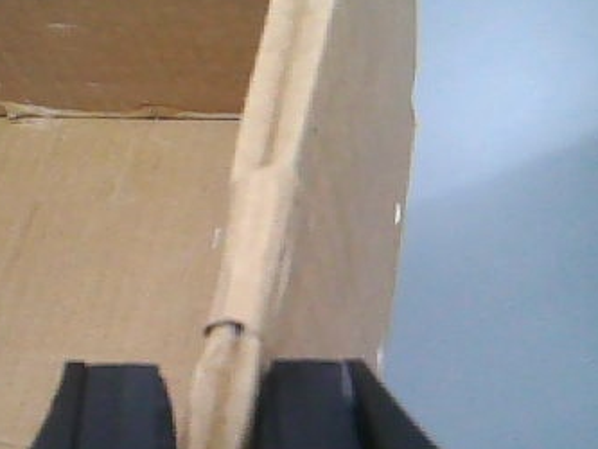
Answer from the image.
- Now find how far pixel (232, 383) is from pixel (185, 49).
A. 53 mm
B. 146 mm
C. 88 mm
D. 242 mm
- D
- What depth does the camera see pixel (302, 340) at?
A. 70 mm
B. 127 mm
C. 229 mm
- B
- Does the camera see pixel (309, 221) at a greater distance than pixel (54, 194)?
A. No
B. Yes
- A
- Between pixel (370, 342) and pixel (185, 49), which is nearer the lens?
A. pixel (370, 342)
B. pixel (185, 49)
- A
- Estimate the true distance between pixel (370, 342) and pixel (342, 88).
A. 46 mm
B. 69 mm
- B
- Is pixel (232, 383) more in the foreground than pixel (342, 88)?
A. Yes
B. No
- A
- Between pixel (302, 340) and pixel (54, 194), how far is it?
A. 546 mm
B. 252 mm
- B
